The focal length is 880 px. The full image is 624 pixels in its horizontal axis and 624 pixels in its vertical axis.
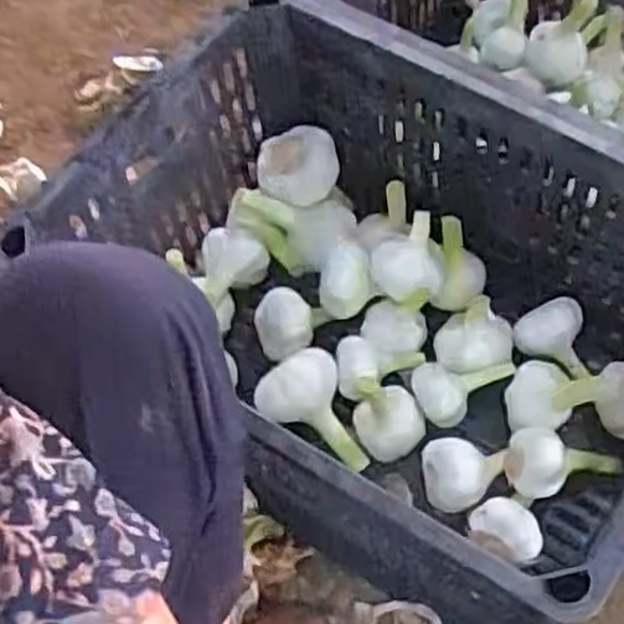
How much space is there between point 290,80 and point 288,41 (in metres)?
0.043

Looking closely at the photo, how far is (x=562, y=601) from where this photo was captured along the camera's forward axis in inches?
17.01

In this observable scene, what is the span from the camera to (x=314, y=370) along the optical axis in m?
0.670

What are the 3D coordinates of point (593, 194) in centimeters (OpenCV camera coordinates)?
(20.5, -8.4, 62.4)

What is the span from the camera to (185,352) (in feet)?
1.264

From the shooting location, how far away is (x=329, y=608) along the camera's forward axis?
0.662 metres

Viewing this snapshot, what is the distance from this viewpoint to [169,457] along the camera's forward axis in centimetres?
38.7

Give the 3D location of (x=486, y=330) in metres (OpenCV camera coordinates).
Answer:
(0.142, 0.016, 0.696)

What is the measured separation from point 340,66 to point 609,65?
0.339 m

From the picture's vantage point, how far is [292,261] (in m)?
0.758

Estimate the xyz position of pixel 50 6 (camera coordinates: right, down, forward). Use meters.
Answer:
(-0.256, -0.301, 0.948)

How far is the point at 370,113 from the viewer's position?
0.720 metres

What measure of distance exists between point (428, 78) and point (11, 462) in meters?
0.433

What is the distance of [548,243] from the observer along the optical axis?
2.260 ft

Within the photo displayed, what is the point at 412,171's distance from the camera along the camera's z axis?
766mm
